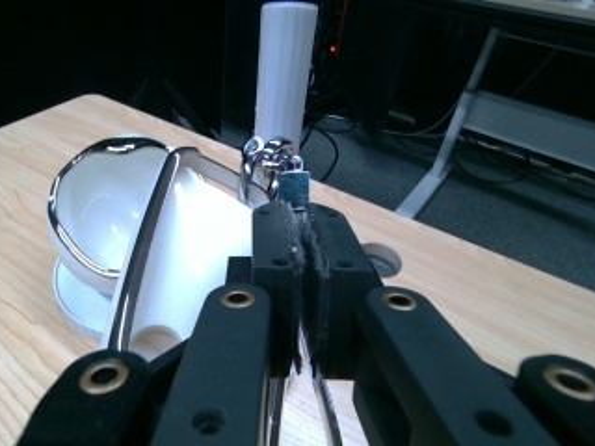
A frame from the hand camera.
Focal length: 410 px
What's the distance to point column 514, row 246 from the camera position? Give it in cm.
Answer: 146.8
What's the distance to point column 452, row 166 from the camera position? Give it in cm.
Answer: 182.2
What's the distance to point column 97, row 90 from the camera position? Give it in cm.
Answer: 138.3
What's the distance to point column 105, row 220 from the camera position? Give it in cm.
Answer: 34.7
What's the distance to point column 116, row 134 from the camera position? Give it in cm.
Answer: 55.9
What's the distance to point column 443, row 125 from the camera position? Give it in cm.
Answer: 189.4
